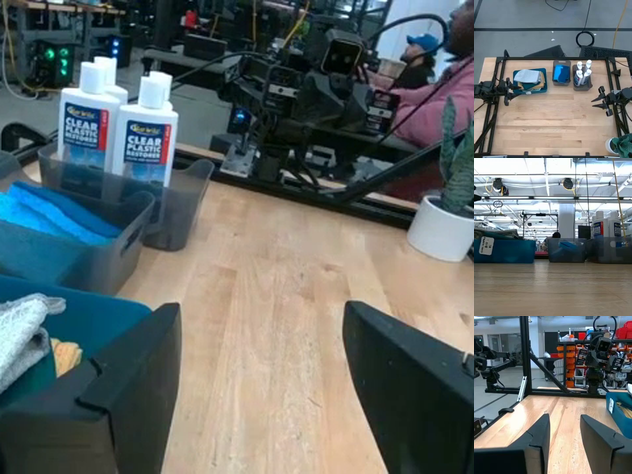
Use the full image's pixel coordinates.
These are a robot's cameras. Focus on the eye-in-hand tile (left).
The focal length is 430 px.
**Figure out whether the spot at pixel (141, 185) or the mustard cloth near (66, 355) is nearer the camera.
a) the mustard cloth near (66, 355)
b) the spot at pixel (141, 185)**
a

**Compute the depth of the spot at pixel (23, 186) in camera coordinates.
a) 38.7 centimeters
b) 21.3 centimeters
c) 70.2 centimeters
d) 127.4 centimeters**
a

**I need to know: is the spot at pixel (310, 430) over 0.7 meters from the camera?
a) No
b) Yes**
a

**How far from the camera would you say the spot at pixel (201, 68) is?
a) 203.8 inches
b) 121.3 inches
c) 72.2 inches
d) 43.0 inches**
d

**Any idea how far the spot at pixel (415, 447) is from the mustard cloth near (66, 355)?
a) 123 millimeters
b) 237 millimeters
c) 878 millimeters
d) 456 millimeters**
b

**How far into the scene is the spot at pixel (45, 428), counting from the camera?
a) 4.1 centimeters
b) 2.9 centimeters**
a

